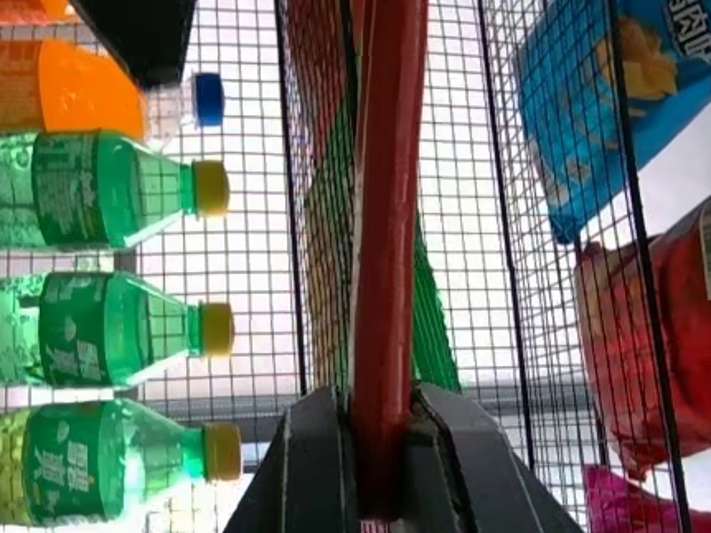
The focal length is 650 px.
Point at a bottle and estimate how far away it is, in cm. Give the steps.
Pixel: (30, 190)
Edges: (55, 136), (59, 249)
Size in pixels = sqrt((59 - 55)^2 + (249 - 136)^2) = 113 px
True size: about 5.4 cm
Depth = focal length * true size / size in pixels = 650 * 5.4 / 113 = 31.1 cm
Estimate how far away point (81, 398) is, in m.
0.345
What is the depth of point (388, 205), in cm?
8.2
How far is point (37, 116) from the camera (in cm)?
33.3
